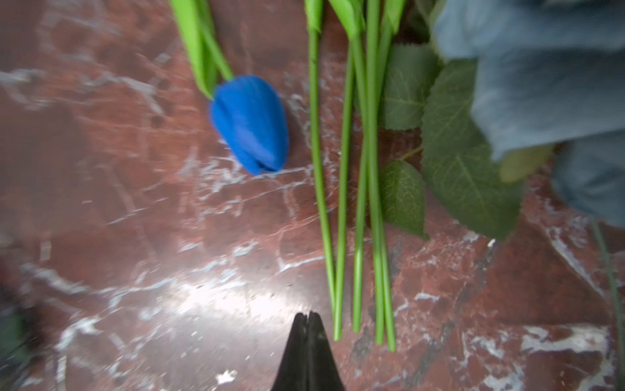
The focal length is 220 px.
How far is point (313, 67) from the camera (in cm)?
12.2
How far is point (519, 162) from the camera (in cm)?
6.6
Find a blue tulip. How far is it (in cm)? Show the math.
Pixel: (246, 109)
Opposite edges: (223, 138), (284, 112)
Size in pixels = sqrt((284 - 223)^2 + (138 - 112)^2) = 66 px
True size: about 3.2 cm
Depth = focal length * true size / size in pixels = 220 * 3.2 / 66 = 10.7 cm
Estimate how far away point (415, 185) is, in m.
0.101
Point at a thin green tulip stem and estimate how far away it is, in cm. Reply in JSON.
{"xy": [313, 36], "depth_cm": 11.9}
